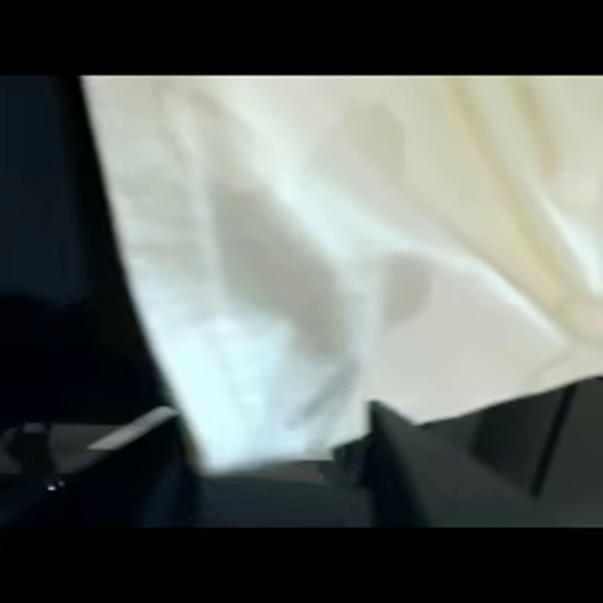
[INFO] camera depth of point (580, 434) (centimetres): 25.7
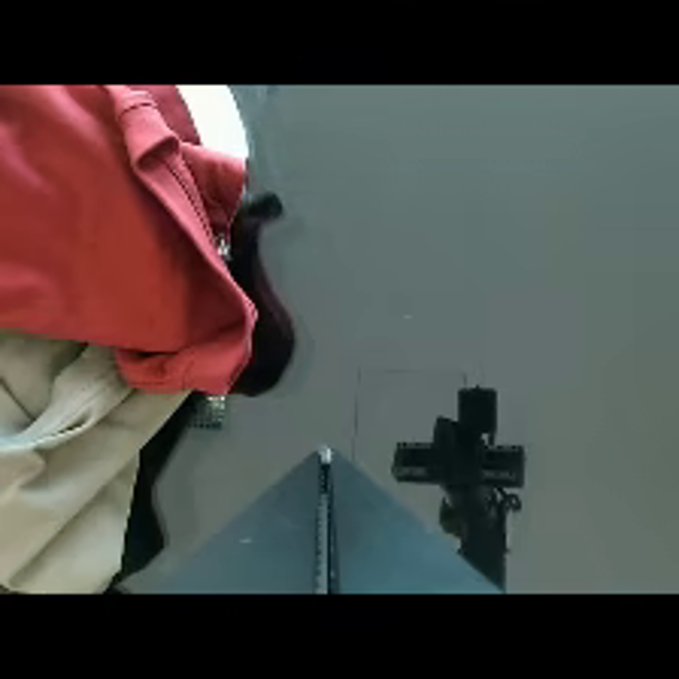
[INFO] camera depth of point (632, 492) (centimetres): 39.8
